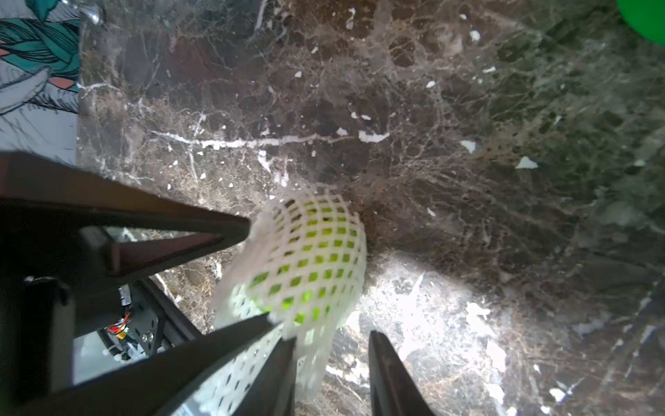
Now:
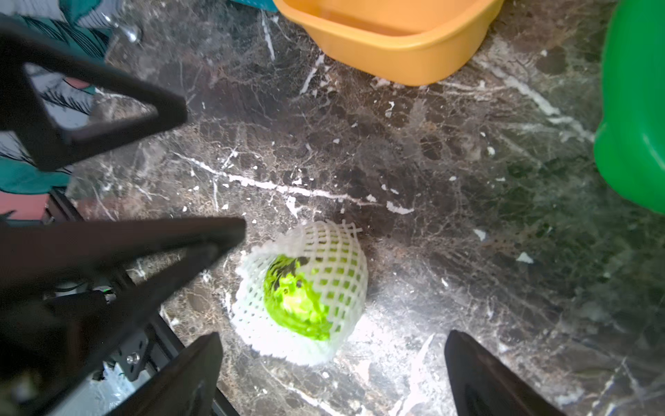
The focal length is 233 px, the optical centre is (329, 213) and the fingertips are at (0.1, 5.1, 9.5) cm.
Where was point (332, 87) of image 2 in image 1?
[286, 11]
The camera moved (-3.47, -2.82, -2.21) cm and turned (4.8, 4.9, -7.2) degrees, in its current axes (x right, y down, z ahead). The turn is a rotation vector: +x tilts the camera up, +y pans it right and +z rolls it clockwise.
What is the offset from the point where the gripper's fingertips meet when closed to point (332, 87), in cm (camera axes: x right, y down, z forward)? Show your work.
Match in image 1: (286, 11)
Lens distortion: small
Corrected for the turn = (286, 11) rotated by (-4.8, -4.9, 7.2) degrees = (292, 36)
Disparity in y = 36 - 87 = -51 px
Pixels from centre = 36 - 213 = -177 px
Depth = (focal length * move down - pixels from centre * move ahead) / disparity = (233 * (-2.82) - (-177) * (-2.21)) / (-51) = (-657.06 - 391.17) / (-51) = -1048.23 / (-51) = 20.6 cm
Right of the camera ~ 0.3 cm
Down from the camera ~ -10.4 cm
Offset = (right, down, depth) - fingertips = (0.3, -10.4, 20.6) - (0.1, 5.1, 9.5) = (0.2, -15.5, 11.1) cm
Would closing now pinch that exact spot? no
